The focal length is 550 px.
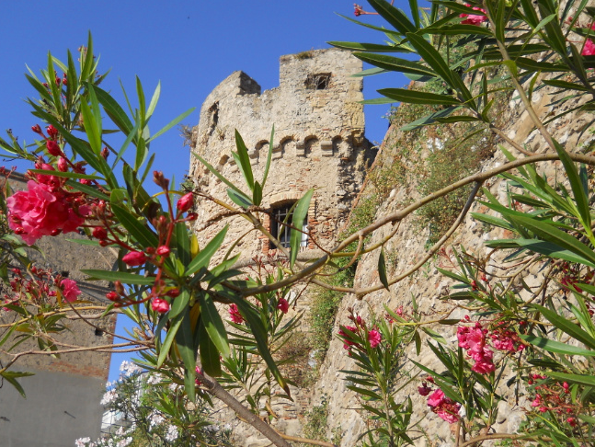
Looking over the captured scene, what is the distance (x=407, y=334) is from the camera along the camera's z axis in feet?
9.16

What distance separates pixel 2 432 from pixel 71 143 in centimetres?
1052

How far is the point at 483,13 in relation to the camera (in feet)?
5.42

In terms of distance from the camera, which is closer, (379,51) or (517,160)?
(517,160)

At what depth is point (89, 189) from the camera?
123 centimetres

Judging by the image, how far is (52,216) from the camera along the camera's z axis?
48.9 inches

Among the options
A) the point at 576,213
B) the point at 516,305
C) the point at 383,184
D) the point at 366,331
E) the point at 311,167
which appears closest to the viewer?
the point at 576,213

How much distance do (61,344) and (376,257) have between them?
5109 millimetres

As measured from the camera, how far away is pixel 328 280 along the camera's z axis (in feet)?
26.4

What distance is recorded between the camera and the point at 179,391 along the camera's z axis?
301 centimetres

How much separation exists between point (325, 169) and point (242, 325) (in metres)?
8.82

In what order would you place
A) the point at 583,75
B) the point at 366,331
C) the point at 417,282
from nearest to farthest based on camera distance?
the point at 583,75 → the point at 366,331 → the point at 417,282

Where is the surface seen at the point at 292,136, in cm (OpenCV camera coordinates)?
(-9, -177, 1124)

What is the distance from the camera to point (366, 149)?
11.3m

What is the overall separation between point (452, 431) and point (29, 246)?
255cm

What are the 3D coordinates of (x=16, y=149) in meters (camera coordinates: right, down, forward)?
(-1.28, -0.34, 2.52)

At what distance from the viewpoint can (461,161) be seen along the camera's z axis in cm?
535

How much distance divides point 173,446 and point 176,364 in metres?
3.92

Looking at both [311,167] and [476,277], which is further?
[311,167]

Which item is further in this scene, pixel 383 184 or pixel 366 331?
pixel 383 184

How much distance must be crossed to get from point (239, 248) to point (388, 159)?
14.8ft

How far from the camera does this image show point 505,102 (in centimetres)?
498

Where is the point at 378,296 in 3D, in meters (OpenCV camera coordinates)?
(0.90, 0.81, 6.12)
